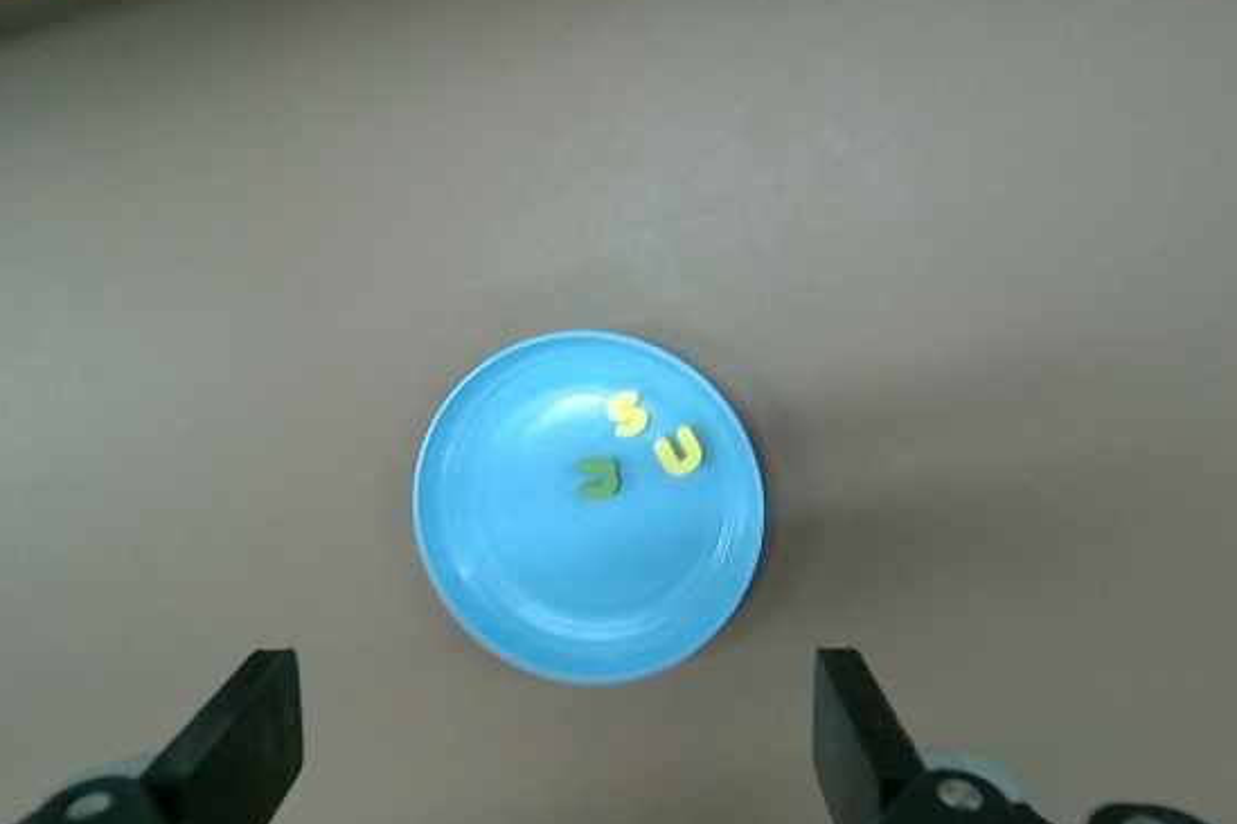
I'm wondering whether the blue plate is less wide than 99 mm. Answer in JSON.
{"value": false}
